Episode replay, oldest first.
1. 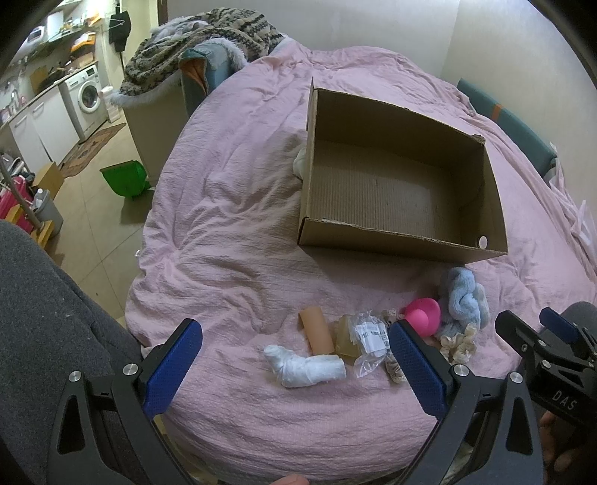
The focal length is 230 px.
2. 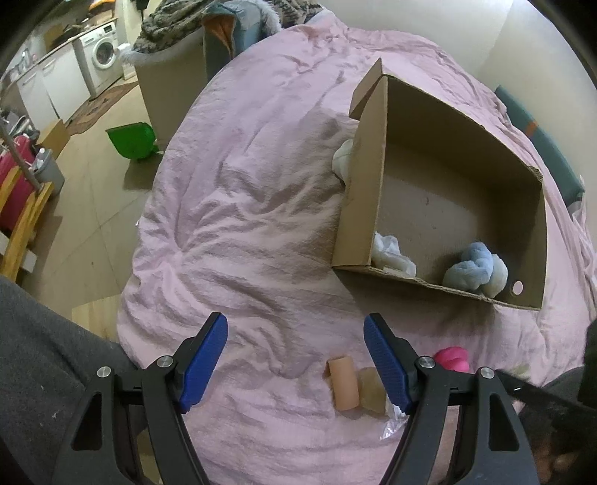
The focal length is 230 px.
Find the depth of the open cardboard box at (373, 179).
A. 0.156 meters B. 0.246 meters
A.

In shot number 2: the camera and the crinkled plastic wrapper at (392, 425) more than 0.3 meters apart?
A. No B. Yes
A.

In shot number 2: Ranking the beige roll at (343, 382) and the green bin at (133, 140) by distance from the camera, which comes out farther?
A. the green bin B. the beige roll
A.

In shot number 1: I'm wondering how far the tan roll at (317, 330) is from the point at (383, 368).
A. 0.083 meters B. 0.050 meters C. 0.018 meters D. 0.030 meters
A.

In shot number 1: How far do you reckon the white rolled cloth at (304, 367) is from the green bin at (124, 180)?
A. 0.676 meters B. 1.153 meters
B.

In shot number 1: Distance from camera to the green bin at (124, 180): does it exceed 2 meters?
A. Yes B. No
B.

